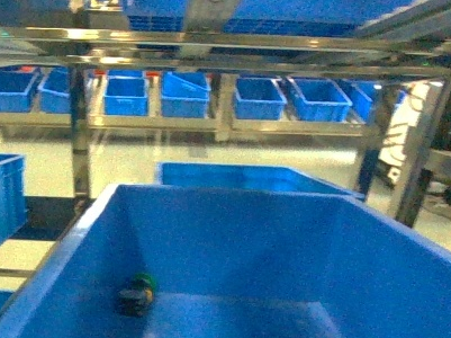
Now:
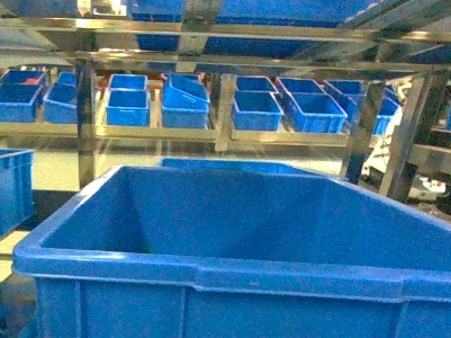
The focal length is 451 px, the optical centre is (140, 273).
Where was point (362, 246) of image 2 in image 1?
[383, 283]
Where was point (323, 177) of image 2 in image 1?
[336, 195]
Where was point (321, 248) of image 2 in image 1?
[334, 274]
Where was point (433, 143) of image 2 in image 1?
out of view
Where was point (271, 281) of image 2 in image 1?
out of view
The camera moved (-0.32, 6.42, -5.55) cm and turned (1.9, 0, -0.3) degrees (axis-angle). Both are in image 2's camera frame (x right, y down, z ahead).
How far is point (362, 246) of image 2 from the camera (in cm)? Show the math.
Same point in image 1: (383, 283)
Lens distortion: small
Without the rotation = (383, 283) rotated by (-1.9, 0, 0.3) degrees = (383, 299)
Disparity in y = 299 - 246 = 53 px
Pixels from centre = 299 - 273 = 26 px
Depth = (focal length · move down - pixels from centre · move ahead) / disparity = (451 · 6.42 - 26 · (-5.55)) / 53 = (2895.42 - (-144.3)) / 53 = 3039.72 / 53 = 57.4 cm
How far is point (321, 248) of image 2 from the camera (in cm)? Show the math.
Same point in image 1: (334, 274)
Lens distortion: small
Without the rotation = (334, 274) rotated by (-1.9, 0, 0.3) degrees = (334, 290)
Disparity in y = 290 - 248 = 42 px
Pixels from centre = 290 - 273 = 17 px
Depth = (focal length · move down - pixels from centre · move ahead) / disparity = (451 · 6.42 - 17 · (-5.55)) / 42 = (2895.42 - (-94.35)) / 42 = 2989.77 / 42 = 71.2 cm
